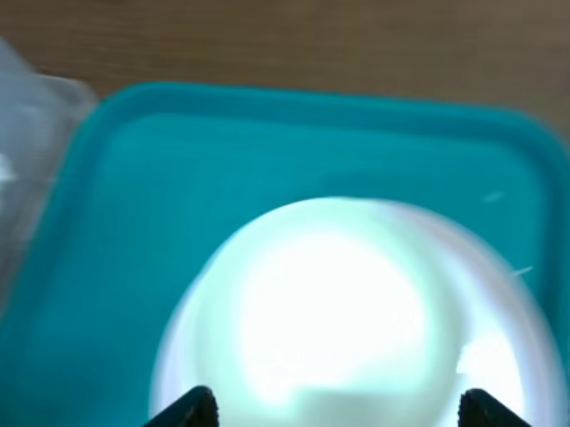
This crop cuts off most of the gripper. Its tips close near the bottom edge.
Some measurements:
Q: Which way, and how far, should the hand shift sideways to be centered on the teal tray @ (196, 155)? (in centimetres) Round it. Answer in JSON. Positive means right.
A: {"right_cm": -9}
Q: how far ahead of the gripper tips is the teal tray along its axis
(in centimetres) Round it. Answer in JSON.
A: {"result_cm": 22}
